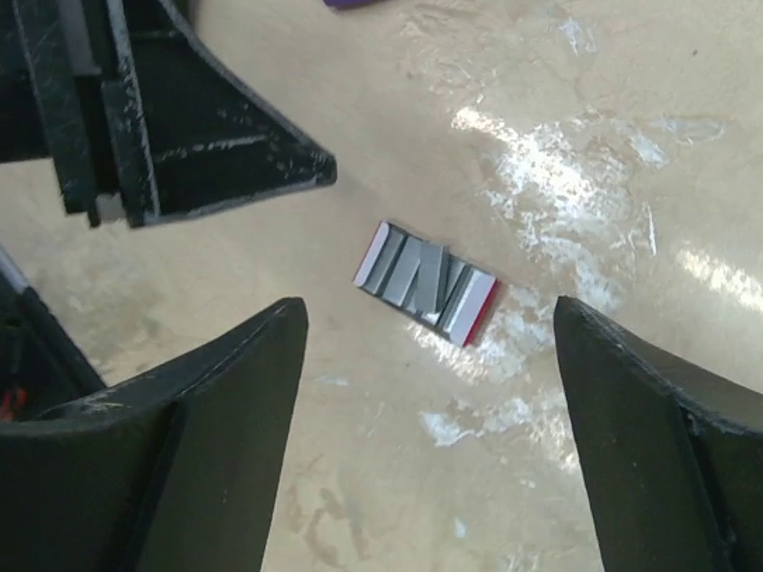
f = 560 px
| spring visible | no |
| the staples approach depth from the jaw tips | 8.5 centimeters |
